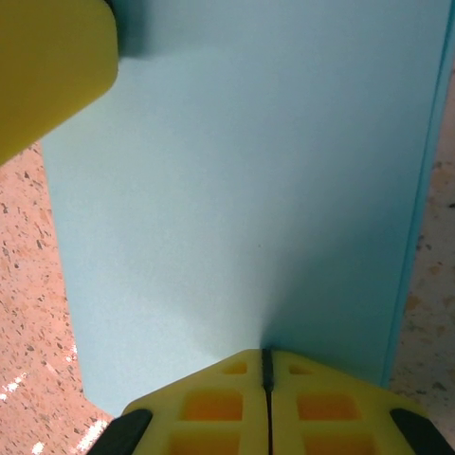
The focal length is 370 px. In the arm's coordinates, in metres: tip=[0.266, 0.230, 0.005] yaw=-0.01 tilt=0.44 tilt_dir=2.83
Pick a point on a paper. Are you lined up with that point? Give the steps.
Paper: pixel (244, 189)
Spot straight below the gripper: (271, 367)
Gap right in the image ≈ -0.004 m
Gap up in the image ≈ 0.045 m
Image right, in the arm's axes = (cos(yaw), sin(yaw)) = (cos(-0.01), sin(-0.01)) = (1.000, -0.010)
Image up, in the arm's axes = (-sin(yaw), cos(yaw)) = (0.010, 1.000)
Move = gap right × image right + gap up × image up = -0.004 × (1.000, -0.010) + 0.045 × (0.010, 1.000) = (-0.004, 0.045) m
Target = tip + move = (0.266, 0.230) + (-0.004, 0.045) = (0.262, 0.275) m
Distance to move = √((-0.004)² + 0.045²) = 0.045 m
Lined up (within 0.02 m)? 0.045 ≥ 0.02, so no
